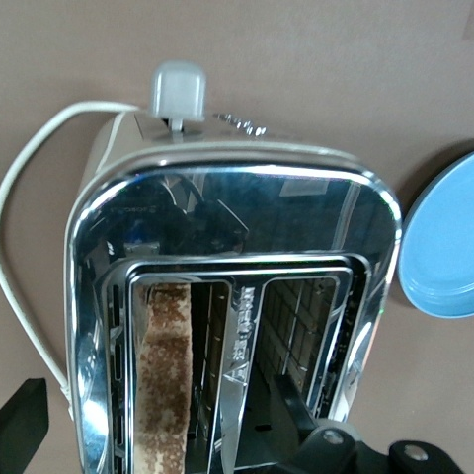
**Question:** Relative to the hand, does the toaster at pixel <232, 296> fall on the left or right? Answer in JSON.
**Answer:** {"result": "right"}

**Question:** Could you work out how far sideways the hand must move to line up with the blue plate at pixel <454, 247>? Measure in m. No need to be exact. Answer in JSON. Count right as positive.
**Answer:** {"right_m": 0.30}

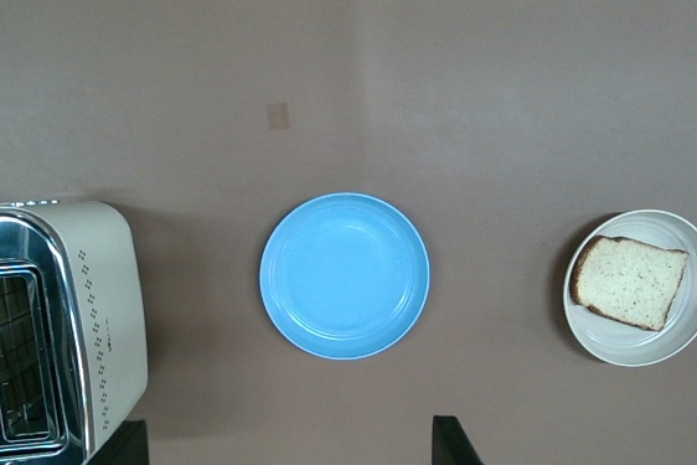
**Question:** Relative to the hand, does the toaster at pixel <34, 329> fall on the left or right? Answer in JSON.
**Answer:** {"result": "left"}

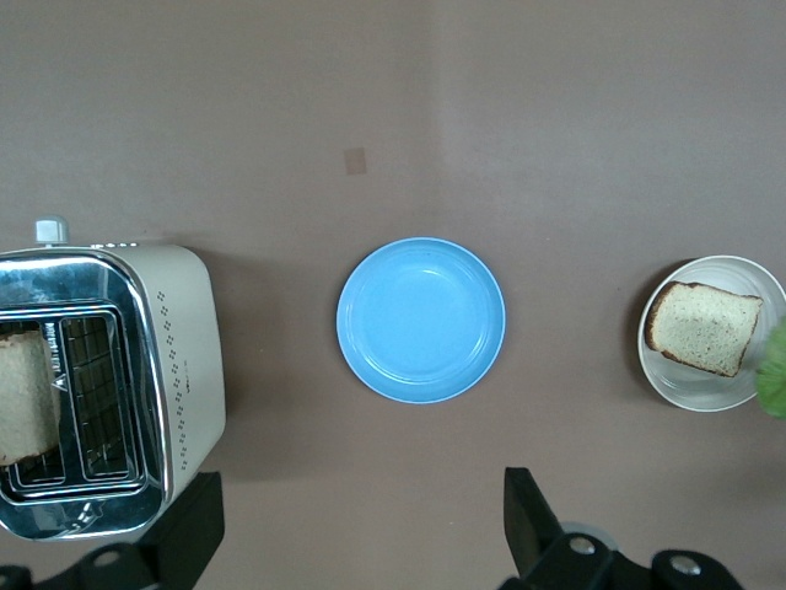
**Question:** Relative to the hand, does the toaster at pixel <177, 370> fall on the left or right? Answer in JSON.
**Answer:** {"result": "left"}

